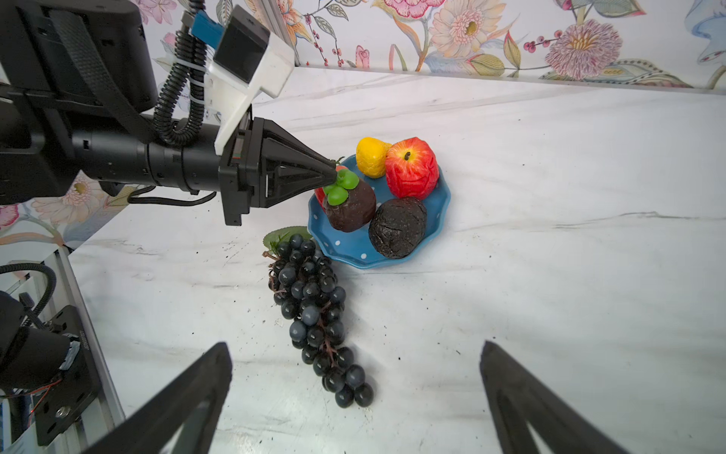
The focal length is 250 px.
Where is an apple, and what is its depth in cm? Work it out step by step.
Position in the image: (412, 167)
Opposite edges: (385, 168), (438, 168)
Size in the image = 438 − 385 = 53 px
Real size ≈ 6.3 cm
Distance = focal length × real size / size in the image = 250 × 6.3 / 53 = 29.7 cm
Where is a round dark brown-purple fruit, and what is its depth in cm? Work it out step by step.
Position in the image: (397, 229)
Opposite edges: (379, 251), (418, 200)
Size in the image = √((418 − 379)² + (251 − 200)²) = 64 px
Real size ≈ 7.2 cm
Distance = focal length × real size / size in the image = 250 × 7.2 / 64 = 28.1 cm
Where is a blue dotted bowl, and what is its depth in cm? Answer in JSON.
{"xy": [349, 248], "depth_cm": 33.5}
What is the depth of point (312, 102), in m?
0.614
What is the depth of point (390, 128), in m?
0.473
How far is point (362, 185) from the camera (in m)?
0.282
